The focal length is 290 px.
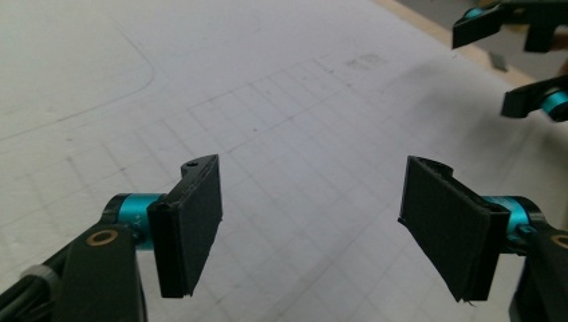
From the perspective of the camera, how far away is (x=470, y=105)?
0.294 metres

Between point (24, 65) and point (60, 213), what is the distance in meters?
0.130

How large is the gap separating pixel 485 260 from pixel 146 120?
197mm

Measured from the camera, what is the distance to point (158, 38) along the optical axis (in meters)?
0.256

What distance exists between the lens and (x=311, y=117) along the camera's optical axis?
23.2 cm

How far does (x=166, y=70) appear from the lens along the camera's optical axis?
232 millimetres

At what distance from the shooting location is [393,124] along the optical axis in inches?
9.81

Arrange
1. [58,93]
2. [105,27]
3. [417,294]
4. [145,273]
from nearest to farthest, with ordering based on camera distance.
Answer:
[145,273] < [417,294] < [58,93] < [105,27]

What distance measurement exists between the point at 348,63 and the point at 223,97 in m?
0.141

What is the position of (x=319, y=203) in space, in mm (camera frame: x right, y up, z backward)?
(22, -27, -184)

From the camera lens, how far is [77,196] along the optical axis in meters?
0.155

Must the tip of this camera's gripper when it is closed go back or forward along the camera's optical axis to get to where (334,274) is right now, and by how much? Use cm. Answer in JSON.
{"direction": "forward", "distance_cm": 4.5}

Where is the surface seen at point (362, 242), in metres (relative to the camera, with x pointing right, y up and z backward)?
(0.047, -0.048, -0.174)

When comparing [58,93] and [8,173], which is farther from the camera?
[58,93]

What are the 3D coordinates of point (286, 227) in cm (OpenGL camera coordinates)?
(0.1, -3.8, -16.9)

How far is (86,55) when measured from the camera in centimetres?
22.3

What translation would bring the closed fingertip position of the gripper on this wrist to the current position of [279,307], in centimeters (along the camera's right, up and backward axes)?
(-1.2, -6.5, -2.9)

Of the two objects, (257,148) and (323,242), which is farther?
(257,148)

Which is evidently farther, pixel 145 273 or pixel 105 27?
pixel 105 27

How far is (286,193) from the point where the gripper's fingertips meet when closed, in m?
0.072

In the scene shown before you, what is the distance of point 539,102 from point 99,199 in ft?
0.942

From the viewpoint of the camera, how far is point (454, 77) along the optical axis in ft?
1.059

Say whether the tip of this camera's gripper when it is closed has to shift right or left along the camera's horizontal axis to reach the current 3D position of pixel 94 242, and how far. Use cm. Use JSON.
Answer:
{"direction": "left", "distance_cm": 5.2}

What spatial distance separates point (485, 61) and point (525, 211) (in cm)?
41.7

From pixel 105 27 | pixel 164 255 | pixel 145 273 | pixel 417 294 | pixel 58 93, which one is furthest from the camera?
pixel 105 27

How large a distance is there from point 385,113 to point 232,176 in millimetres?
150

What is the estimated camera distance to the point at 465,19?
254 mm
